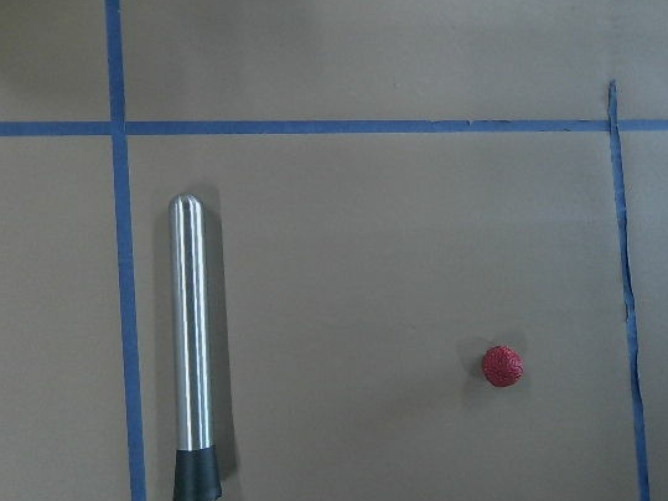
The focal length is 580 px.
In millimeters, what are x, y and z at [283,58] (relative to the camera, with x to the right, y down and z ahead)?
(-38, -144, 438)

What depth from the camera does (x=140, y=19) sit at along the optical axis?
0.419 metres

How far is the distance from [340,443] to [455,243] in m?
0.177

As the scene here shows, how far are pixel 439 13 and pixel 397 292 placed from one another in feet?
0.748

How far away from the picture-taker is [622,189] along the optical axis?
0.488 m

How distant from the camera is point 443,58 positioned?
46.3 centimetres

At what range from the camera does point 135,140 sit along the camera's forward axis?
1.358 feet

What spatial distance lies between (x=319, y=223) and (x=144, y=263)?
0.128 meters

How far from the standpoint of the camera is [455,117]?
462 mm

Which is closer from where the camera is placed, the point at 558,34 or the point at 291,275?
the point at 291,275

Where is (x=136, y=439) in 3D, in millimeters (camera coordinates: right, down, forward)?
(-136, 130, 401)

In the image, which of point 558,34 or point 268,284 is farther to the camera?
point 558,34

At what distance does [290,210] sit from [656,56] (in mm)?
357

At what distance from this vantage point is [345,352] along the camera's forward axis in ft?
1.422

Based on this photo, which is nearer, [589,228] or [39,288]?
[39,288]

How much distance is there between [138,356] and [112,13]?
24.3 centimetres

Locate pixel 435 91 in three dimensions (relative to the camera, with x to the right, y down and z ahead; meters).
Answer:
(0.081, -0.128, 0.460)

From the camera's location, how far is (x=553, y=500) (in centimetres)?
45.8

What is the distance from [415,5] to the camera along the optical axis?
1.513ft

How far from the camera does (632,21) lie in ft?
1.641

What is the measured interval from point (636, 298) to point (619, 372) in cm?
6.5
